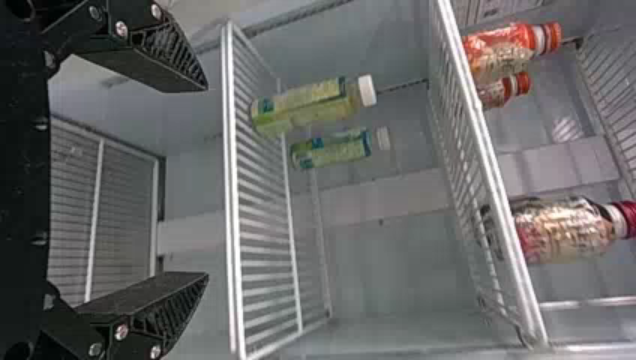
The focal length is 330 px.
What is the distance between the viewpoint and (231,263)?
0.369m

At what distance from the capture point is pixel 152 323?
12.2 cm

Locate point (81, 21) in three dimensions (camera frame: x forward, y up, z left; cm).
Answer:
(10.4, 5.1, 7.8)

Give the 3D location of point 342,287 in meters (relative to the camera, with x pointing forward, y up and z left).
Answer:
(0.664, -0.222, -0.040)

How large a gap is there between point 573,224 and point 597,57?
445mm

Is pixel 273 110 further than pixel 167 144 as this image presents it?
No

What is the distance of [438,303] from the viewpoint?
60.5 cm

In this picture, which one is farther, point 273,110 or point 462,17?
point 462,17

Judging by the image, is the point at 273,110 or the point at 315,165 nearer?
the point at 273,110

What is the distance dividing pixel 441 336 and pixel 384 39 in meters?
0.463

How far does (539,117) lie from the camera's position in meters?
0.641

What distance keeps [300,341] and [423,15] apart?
53.2 cm

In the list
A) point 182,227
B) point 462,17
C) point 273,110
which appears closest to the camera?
point 273,110

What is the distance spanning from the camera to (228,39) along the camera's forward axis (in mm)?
452

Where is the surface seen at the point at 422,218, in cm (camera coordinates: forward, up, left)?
(65.7, -8.0, -20.0)

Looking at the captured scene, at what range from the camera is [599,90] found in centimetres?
58.7

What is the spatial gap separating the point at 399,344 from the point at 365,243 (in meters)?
0.300

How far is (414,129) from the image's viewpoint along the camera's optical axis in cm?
70.3

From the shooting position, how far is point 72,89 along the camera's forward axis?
1.922 ft

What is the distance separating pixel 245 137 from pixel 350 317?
417 millimetres

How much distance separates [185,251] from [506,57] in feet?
2.525

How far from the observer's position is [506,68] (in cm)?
40.9

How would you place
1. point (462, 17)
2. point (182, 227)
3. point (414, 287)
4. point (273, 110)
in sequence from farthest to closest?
point (182, 227) → point (414, 287) → point (462, 17) → point (273, 110)
